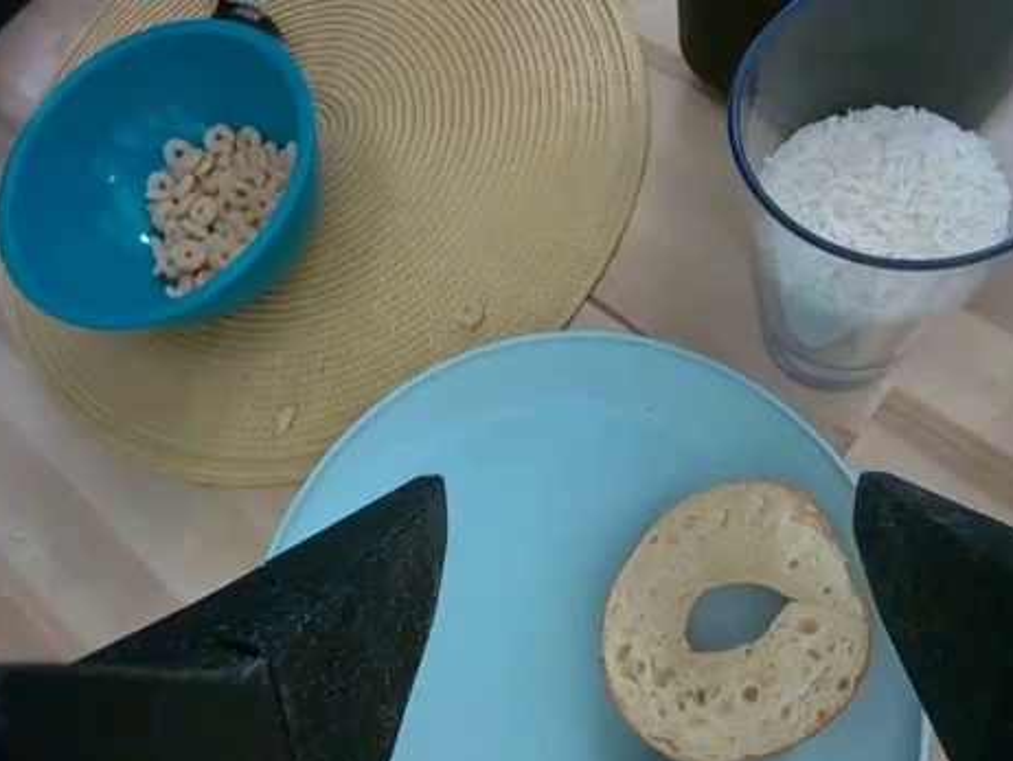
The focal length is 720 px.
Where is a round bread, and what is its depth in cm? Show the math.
Position in the image: (737, 626)
Endpoints: (611, 687), (848, 569)
Size in the image = √((848 - 611)² + (687 - 569)²) = 265 px
Physical size ≈ 9.7 cm
Depth = focal length × physical size / size in the image = 720 × 9.7 / 265 = 26.4 cm
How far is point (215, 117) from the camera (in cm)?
36.6
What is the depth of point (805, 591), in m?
0.26
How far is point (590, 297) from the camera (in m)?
0.34
